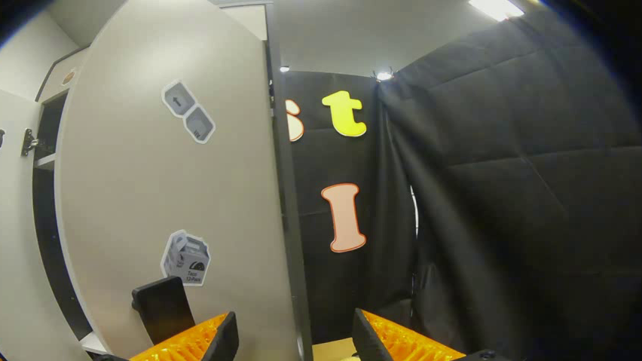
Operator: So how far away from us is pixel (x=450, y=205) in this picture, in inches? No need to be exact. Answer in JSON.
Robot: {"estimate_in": 33}
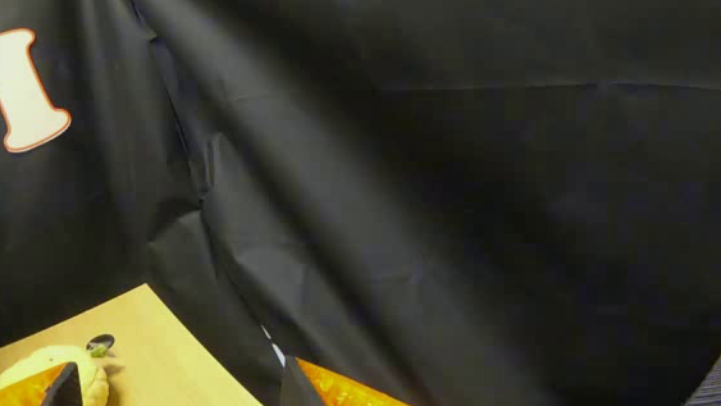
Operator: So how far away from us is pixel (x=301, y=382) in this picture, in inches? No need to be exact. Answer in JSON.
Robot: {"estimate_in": 5}
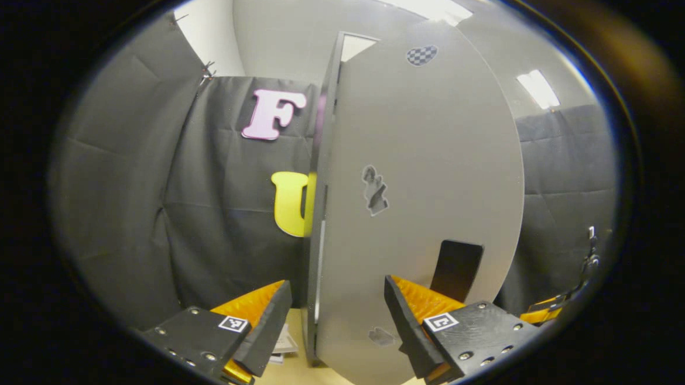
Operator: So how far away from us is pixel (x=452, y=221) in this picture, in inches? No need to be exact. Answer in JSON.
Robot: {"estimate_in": 6}
